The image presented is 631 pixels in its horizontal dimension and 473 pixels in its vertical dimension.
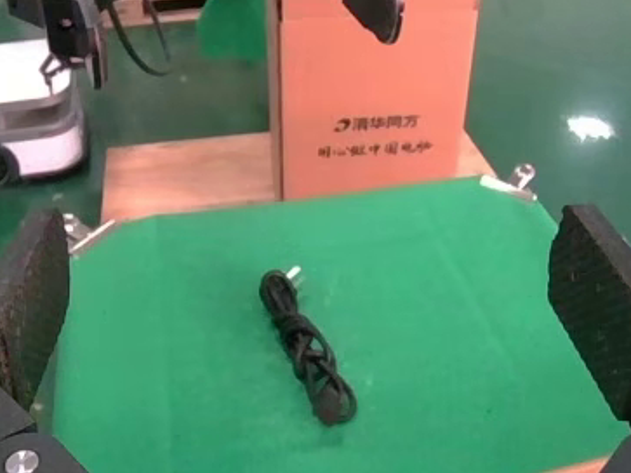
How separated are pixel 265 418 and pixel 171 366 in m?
0.109

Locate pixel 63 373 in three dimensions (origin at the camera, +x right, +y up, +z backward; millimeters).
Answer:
(-239, -129, -710)

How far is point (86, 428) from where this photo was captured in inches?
26.00

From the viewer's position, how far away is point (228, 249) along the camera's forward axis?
855mm

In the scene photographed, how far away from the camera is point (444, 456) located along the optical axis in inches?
25.62

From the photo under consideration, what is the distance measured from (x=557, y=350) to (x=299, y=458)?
27.1cm

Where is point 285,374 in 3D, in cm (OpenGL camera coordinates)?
(-2.9, -12.8, -71.3)

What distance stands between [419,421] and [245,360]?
17.0 centimetres

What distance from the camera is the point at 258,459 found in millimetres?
641

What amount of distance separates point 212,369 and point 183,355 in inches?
1.41

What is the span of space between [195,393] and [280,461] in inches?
4.14

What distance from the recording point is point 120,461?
63.6 centimetres

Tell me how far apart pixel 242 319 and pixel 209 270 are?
0.286 feet

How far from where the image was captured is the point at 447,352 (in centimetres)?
74.0

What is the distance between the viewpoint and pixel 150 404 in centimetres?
68.3

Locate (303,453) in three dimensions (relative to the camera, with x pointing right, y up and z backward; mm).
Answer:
(-12, -181, -648)

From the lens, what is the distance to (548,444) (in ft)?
2.170

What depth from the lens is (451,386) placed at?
2.322 feet
